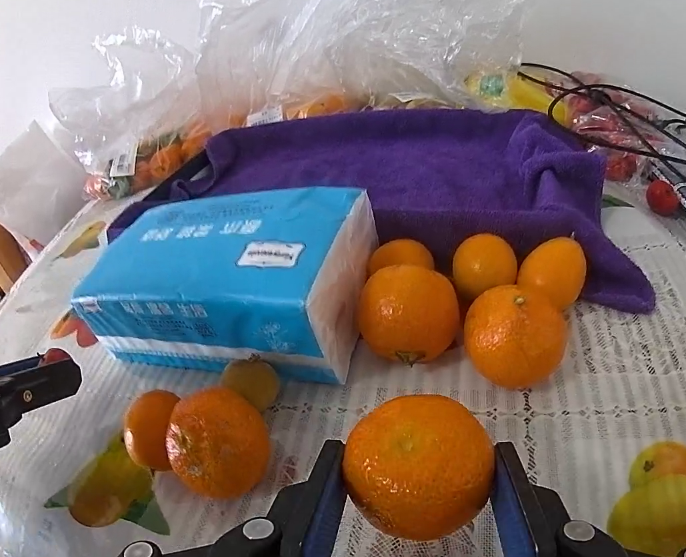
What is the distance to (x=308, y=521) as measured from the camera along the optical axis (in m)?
0.073

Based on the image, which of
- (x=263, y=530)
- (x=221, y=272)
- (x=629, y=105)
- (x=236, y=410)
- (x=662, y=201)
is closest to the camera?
(x=263, y=530)

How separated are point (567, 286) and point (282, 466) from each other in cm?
15.0

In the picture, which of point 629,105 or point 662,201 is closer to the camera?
point 662,201

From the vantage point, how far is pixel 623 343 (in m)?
0.161

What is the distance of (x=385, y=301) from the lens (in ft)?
0.553

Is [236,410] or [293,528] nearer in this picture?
[293,528]

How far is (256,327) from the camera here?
16.0cm

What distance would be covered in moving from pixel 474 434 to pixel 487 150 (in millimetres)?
309

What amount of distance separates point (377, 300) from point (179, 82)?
332 millimetres

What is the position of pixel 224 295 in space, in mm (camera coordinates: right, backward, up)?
(-47, -157, -5)

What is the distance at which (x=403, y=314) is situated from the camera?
0.165 meters

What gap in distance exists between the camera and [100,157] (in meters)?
0.438

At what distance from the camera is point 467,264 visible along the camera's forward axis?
0.626 feet

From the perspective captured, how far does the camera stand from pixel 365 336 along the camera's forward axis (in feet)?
0.574

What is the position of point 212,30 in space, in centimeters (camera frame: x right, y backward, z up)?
(-11.8, -29.1, 21.2)

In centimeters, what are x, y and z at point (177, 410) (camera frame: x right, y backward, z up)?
(-6.5, -14.2, -4.7)

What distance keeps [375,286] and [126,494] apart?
14.9 centimetres

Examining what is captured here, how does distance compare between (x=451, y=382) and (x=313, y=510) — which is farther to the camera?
(x=451, y=382)

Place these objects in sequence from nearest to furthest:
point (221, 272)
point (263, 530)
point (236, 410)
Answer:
point (263, 530) < point (236, 410) < point (221, 272)

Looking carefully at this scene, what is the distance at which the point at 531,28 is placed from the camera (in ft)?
1.304

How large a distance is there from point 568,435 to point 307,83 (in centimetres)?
40.2

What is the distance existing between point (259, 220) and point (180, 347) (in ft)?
0.237
